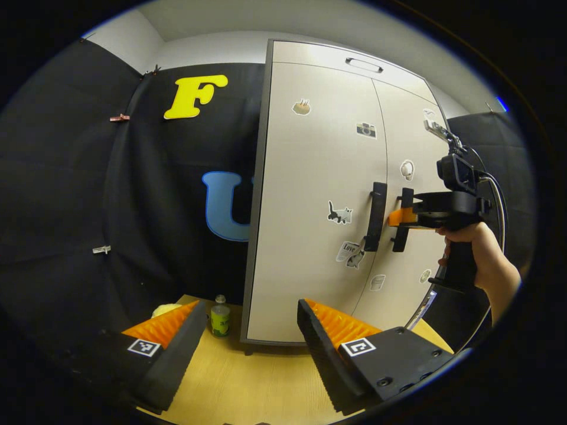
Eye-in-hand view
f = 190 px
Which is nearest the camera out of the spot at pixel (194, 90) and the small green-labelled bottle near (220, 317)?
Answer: the small green-labelled bottle near (220, 317)
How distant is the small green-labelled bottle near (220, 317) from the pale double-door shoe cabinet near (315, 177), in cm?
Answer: 53.1 centimetres
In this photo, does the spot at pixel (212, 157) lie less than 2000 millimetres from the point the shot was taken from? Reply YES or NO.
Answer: YES
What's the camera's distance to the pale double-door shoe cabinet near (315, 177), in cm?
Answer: 35.3 centimetres
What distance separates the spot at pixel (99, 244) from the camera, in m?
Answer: 0.562 metres
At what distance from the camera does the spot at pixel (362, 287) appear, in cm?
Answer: 38.0 centimetres
